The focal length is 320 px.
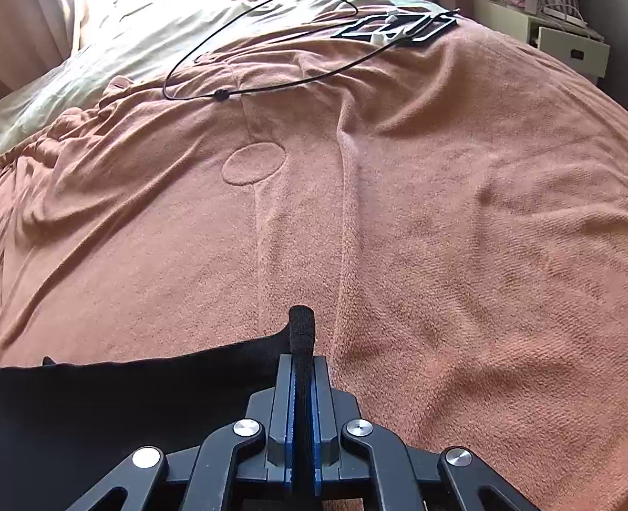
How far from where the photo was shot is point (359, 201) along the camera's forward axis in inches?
7.58

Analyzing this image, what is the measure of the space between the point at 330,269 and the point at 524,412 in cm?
11.6

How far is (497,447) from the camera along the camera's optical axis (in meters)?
0.099

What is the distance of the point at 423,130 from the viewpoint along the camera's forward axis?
0.226 m

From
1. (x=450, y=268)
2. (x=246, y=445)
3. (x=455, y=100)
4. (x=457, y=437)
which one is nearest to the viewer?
(x=246, y=445)

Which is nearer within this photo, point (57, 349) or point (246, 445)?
point (246, 445)

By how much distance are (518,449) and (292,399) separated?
0.093 meters

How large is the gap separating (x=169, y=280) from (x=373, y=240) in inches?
4.86

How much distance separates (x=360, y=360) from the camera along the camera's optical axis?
0.139m

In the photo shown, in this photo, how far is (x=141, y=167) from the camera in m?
0.270

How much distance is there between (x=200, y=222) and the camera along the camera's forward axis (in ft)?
0.705

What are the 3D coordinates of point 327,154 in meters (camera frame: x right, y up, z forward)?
(0.010, 0.072, 0.229)

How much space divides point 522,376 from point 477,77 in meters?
0.253

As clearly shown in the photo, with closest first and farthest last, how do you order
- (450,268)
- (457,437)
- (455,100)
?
1. (457,437)
2. (450,268)
3. (455,100)

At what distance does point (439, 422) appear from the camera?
113 millimetres

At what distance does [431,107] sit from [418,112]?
13mm

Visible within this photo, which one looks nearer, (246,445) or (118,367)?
(246,445)

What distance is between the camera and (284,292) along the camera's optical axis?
16.8 centimetres

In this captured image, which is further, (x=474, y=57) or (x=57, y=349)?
(x=474, y=57)

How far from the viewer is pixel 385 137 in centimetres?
22.9

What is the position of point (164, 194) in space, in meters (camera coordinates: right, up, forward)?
(-0.119, 0.051, 0.245)

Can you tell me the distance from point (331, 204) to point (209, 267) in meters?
0.081

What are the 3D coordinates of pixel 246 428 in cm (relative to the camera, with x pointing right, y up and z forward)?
(-1.7, -4.4, 7.5)
